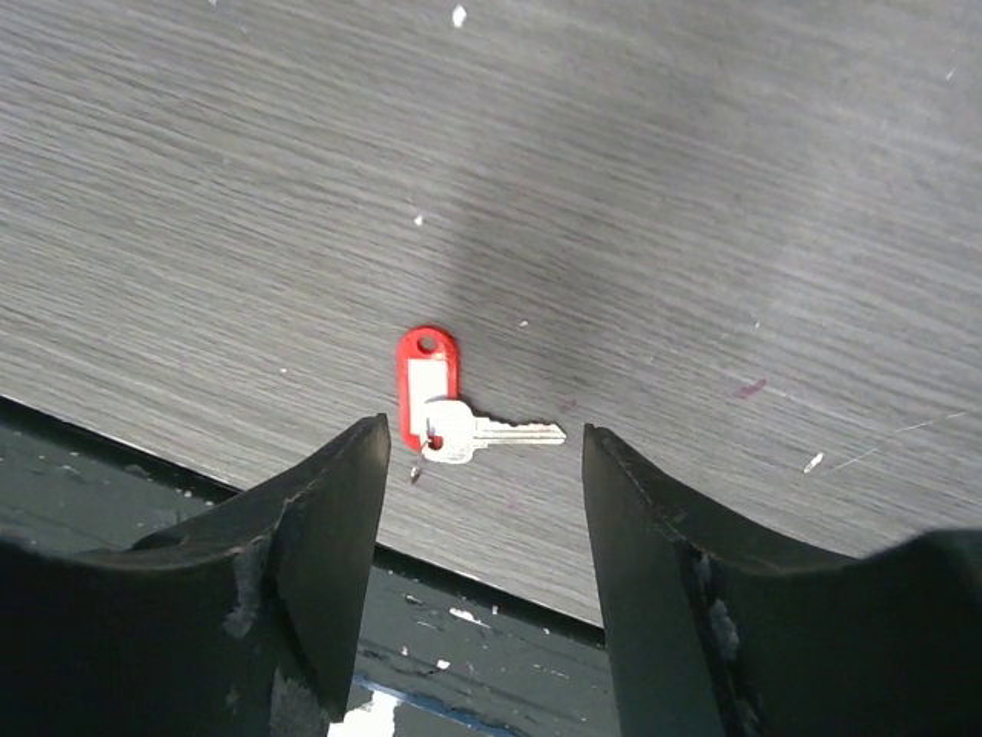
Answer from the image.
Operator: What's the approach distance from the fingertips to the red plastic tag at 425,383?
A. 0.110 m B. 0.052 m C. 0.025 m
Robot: B
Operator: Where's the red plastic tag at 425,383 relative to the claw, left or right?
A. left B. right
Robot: A
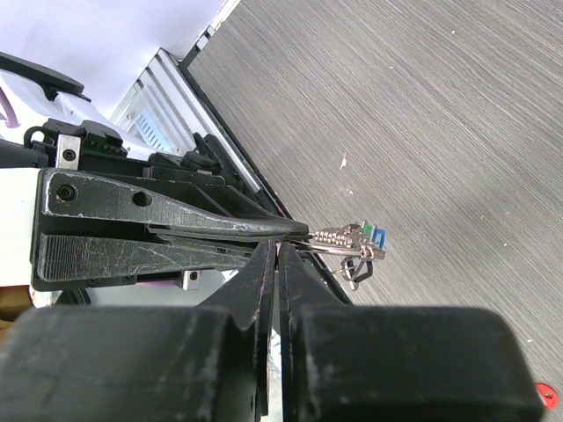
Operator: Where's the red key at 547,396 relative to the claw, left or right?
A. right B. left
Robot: A
